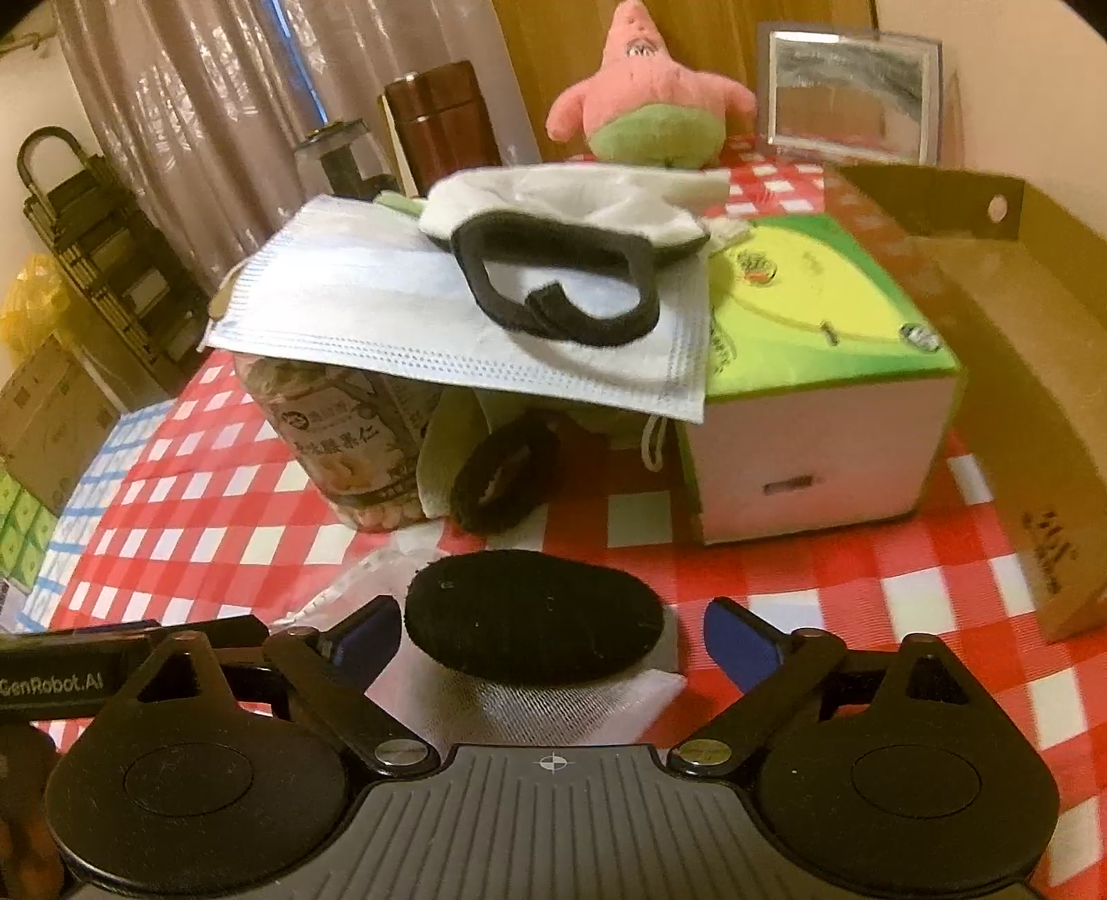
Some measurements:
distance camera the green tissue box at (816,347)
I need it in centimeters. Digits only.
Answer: 13.7
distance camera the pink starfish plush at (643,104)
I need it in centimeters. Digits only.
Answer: 43.0
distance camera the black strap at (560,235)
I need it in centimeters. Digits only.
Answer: 15.1
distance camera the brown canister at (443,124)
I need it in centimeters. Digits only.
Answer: 48.2
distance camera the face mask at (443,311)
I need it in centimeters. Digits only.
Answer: 15.2
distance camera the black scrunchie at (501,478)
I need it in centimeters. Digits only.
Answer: 22.6
